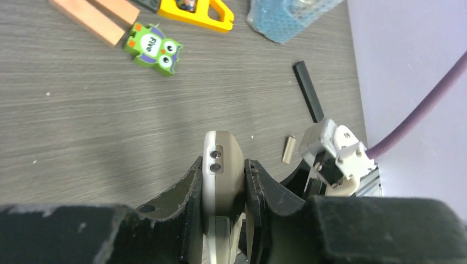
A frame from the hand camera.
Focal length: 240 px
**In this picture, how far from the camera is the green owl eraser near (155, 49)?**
31.5 centimetres.

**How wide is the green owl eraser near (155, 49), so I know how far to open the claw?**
6.7 centimetres.

